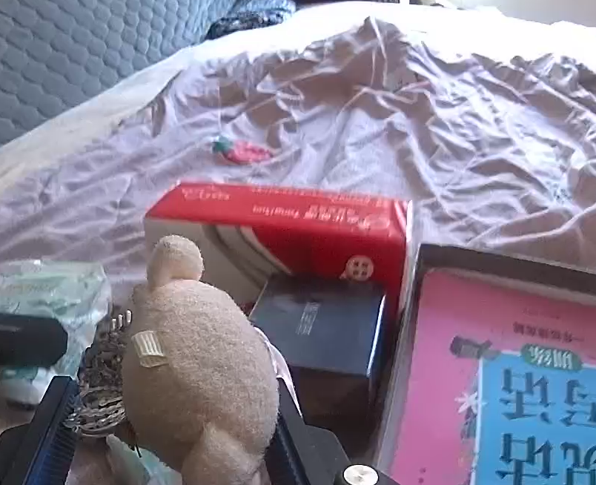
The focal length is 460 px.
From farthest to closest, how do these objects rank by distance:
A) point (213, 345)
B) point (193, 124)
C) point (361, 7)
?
point (361, 7) → point (193, 124) → point (213, 345)

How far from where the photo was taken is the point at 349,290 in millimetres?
262

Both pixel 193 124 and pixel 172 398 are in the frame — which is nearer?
pixel 172 398

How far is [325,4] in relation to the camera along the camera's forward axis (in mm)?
1647

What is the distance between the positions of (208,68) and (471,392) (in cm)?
65.8

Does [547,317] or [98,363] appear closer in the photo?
[98,363]

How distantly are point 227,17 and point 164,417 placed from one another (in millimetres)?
1505

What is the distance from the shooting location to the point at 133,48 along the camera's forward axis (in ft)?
3.22

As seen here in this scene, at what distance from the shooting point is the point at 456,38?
3.520 feet

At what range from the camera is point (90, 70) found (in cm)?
85.0

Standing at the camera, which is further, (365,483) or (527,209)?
(527,209)

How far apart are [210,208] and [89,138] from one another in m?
0.43

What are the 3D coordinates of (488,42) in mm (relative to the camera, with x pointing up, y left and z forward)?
(514, -534, 1057)

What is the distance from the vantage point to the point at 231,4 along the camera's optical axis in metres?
1.48

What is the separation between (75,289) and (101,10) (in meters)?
0.96

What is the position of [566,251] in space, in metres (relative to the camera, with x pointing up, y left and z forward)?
(-0.003, -0.241, 0.354)

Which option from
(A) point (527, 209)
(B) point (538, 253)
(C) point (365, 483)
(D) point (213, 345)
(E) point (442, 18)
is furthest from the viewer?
(E) point (442, 18)

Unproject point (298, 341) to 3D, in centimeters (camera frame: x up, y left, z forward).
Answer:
(-5.0, -0.1, 23.1)

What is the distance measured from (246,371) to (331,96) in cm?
62.0

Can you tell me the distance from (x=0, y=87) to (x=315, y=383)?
0.74m

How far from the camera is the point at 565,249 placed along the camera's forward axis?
35.5cm

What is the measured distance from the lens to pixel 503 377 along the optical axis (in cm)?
26.6

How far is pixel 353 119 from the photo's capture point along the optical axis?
0.59m
